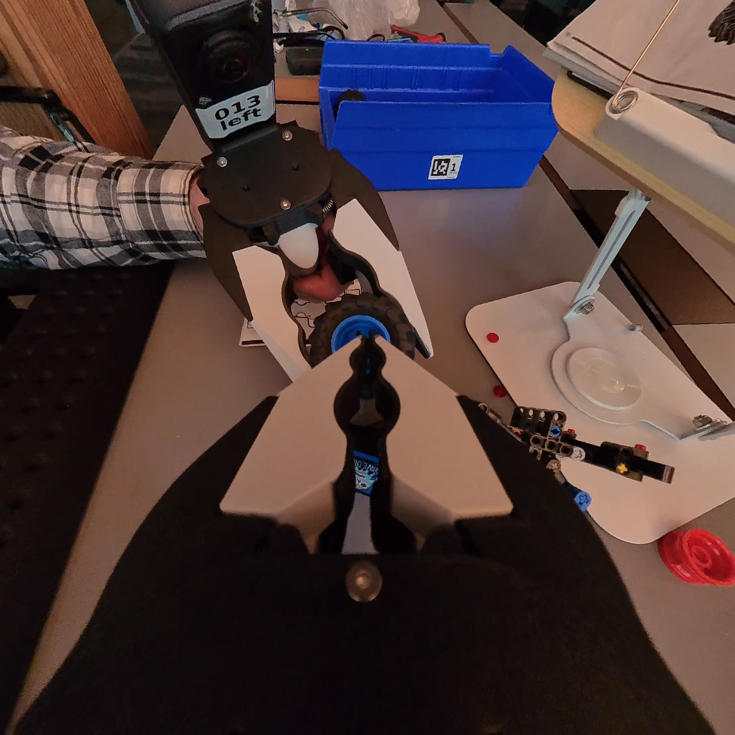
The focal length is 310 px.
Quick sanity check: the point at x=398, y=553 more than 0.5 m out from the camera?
No
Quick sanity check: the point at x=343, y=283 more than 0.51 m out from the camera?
No
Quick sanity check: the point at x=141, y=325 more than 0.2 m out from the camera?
Yes
